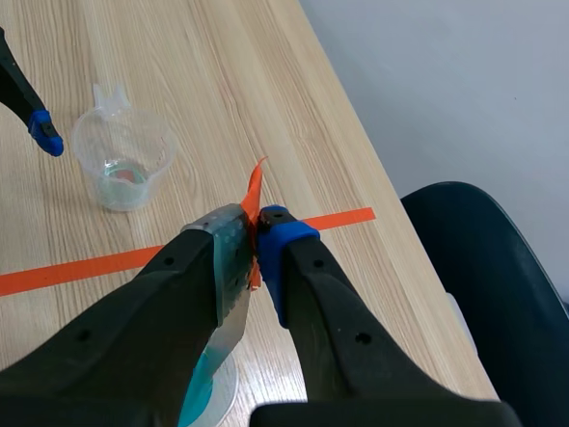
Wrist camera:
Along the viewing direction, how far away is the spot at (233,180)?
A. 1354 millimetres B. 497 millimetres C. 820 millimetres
B. 497 millimetres
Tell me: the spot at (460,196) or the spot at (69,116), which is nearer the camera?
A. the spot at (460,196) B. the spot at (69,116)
B. the spot at (69,116)
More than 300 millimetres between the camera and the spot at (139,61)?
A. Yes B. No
A. Yes
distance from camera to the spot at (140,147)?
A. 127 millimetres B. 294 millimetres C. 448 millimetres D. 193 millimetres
C. 448 millimetres
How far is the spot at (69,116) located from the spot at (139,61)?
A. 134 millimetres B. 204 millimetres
A. 134 millimetres
